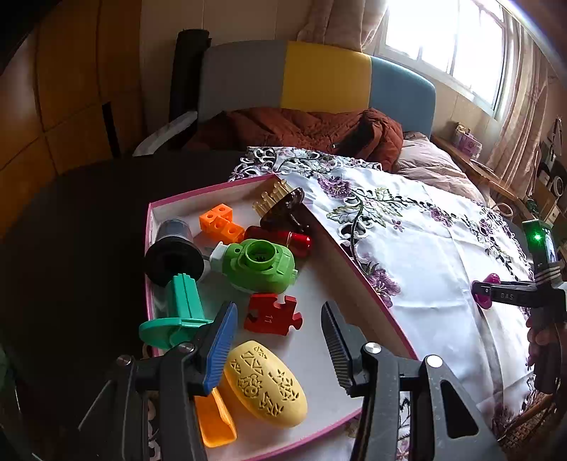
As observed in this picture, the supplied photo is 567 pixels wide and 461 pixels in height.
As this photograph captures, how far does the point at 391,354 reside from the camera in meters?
0.07

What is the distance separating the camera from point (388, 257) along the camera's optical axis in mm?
251

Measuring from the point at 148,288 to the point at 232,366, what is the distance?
0.10 meters

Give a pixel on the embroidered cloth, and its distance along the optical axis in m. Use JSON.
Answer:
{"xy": [443, 262], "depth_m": 0.262}

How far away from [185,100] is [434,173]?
1090mm

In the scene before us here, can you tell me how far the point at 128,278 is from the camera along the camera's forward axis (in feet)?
0.67

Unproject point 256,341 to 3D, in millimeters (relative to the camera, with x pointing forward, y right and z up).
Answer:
(173, -19, -80)

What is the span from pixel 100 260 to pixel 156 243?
5.33 inches

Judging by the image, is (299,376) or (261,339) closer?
(299,376)

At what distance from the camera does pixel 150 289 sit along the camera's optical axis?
6.78 inches

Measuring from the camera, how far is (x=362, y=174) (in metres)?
0.41

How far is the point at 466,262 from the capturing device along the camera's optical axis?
0.885 feet

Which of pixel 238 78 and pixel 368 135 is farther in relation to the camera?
pixel 238 78

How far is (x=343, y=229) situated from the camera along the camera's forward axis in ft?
0.95

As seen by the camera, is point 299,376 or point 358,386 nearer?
point 358,386

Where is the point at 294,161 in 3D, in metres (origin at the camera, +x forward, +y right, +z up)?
(0.396, 0.030, 0.166)

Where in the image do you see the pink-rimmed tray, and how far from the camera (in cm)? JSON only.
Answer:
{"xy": [368, 294], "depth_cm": 18.5}

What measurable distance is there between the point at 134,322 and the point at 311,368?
17.3 cm

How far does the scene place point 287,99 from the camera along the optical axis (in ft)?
2.48
